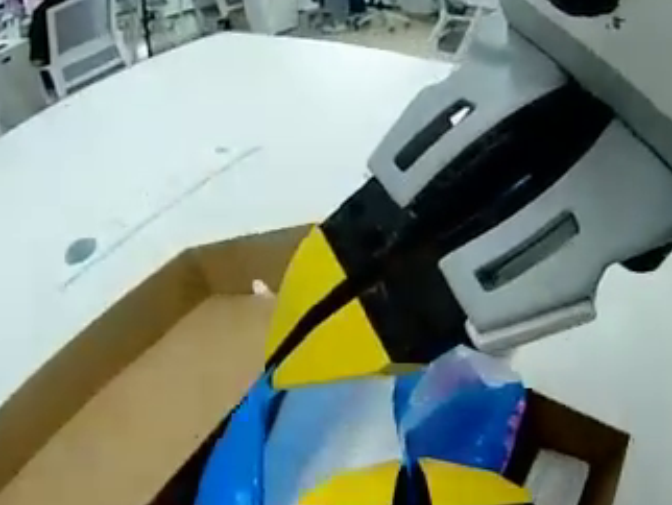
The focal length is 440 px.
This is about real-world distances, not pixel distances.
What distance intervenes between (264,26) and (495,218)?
378.9 centimetres

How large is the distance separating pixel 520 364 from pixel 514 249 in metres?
0.218

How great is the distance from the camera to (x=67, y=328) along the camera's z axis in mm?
327

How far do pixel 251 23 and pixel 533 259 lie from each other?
3847 millimetres

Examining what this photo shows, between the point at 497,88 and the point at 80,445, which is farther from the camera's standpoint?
the point at 80,445

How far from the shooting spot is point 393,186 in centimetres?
11.9

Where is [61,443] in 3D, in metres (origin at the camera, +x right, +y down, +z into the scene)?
(-0.188, 0.120, 0.231)

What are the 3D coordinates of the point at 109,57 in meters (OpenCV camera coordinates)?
(-1.392, -1.137, 2.193)

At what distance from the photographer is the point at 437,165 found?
4.43 inches

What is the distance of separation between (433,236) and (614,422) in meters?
0.230

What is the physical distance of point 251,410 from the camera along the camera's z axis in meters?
0.134

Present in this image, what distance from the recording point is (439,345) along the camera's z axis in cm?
10.3

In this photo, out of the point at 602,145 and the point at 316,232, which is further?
the point at 316,232

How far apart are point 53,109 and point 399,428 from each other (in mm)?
964

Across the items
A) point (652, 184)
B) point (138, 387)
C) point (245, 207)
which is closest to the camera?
point (652, 184)

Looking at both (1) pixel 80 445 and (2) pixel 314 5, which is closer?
(1) pixel 80 445

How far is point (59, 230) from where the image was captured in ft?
1.421

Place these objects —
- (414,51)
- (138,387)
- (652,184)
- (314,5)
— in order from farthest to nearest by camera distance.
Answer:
(314,5), (414,51), (138,387), (652,184)

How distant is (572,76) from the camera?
0.295 feet

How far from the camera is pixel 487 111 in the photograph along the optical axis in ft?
0.352

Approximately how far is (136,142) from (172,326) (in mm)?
374

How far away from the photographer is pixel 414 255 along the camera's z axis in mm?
111

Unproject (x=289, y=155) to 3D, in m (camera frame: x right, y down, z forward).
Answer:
(-0.057, -0.113, 0.510)
